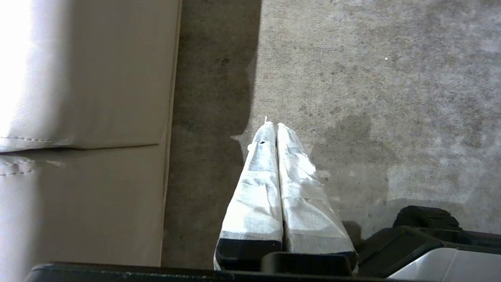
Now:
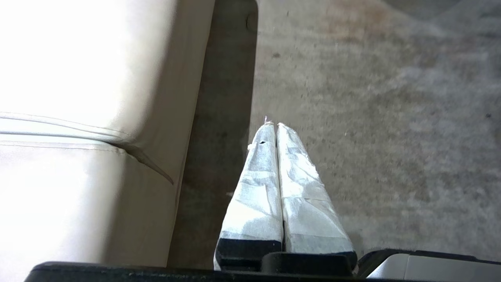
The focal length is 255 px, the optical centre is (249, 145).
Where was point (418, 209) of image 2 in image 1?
[462, 157]
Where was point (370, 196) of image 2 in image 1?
[404, 140]
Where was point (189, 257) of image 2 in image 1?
[192, 205]
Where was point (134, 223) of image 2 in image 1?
[88, 244]
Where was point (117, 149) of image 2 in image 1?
[17, 164]
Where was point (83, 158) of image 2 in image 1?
out of view
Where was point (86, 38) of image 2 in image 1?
out of view
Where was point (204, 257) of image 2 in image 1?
[209, 205]
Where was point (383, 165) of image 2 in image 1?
[430, 101]
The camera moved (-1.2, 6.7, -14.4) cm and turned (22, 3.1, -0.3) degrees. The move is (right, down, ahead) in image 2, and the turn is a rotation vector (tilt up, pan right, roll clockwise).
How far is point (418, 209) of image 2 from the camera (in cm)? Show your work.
In image 1: (462, 157)
Lens distortion: small
With the camera's turn undone = (462, 157) rotated by (-22, -3.1, 0.3) degrees = (458, 260)
Shift in y = 260 - 209 = 51 px
Pixels from centre = 260 - 145 = 115 px
Depth = (focal length × move down - pixels from centre × move ahead) / shift = (255 × 6.7 - 115 × (-14.4)) / 51 = (1708.5 - (-1656)) / 51 = 3364.5 / 51 = 66.0 cm
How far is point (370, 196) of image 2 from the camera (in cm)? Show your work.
In image 1: (404, 140)
Lens distortion: small
With the camera's turn undone = (404, 140) rotated by (-22, -3.1, 0.3) degrees = (395, 242)
Shift in y = 242 - 196 = 46 px
Pixels from centre = 242 - 145 = 97 px
Depth = (focal length × move down - pixels from centre × move ahead) / shift = (255 × 6.7 - 97 × (-14.4)) / 46 = (1708.5 - (-1396.8)) / 46 = 3105.3 / 46 = 67.5 cm
